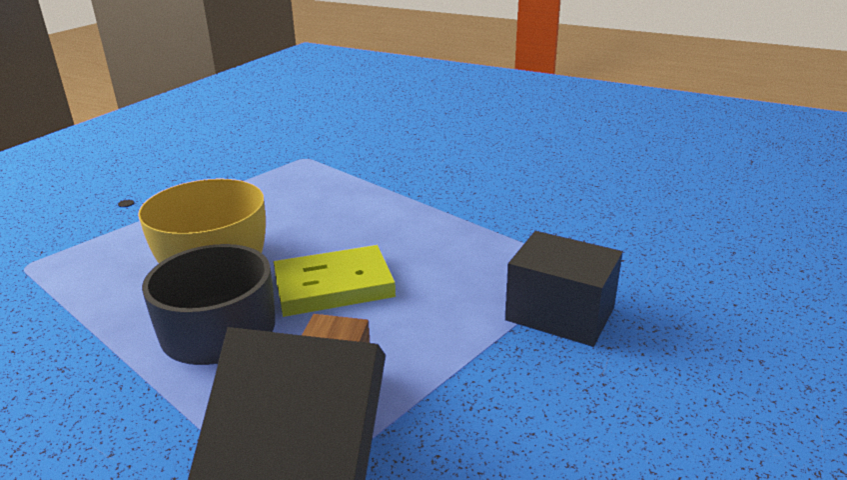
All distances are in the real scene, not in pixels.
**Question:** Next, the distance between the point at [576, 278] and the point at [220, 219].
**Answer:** 0.381 metres.

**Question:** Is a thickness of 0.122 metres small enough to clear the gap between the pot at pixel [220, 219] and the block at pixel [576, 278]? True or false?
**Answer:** True.

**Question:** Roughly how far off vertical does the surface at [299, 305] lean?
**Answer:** 0°.

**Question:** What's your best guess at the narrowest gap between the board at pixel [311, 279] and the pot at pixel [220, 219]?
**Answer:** 0.019 metres.

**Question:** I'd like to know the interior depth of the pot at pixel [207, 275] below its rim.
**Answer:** 0.050 metres.

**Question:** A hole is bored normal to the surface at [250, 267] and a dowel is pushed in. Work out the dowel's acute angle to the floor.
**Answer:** 2°.

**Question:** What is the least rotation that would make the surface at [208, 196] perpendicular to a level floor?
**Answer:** 4°.

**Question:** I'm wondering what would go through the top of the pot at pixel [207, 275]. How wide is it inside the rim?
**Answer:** 0.092 metres.

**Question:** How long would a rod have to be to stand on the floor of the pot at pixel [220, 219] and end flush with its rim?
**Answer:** 0.061 metres.

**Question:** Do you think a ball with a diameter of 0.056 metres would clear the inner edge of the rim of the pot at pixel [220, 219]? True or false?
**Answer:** True.

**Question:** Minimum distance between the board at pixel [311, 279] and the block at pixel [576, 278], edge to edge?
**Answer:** 0.103 metres.

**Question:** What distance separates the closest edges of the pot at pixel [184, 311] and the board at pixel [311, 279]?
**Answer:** 0.005 metres.

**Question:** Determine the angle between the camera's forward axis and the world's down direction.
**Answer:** 60°.

